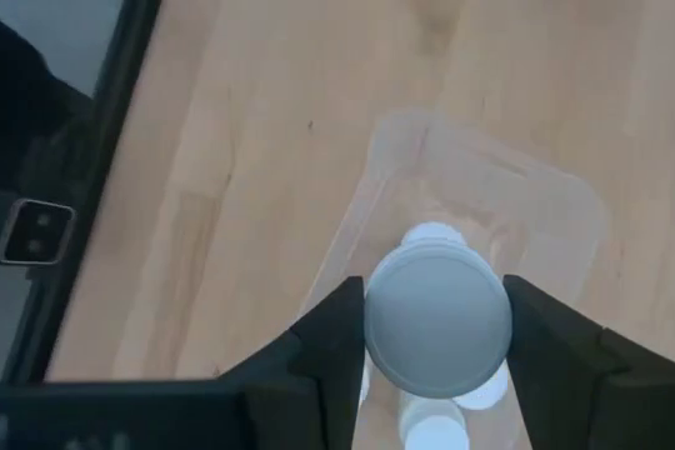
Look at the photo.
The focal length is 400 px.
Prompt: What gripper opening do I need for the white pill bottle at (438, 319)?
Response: around 3.6 centimeters

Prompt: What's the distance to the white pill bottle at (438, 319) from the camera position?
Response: around 9.4 centimeters

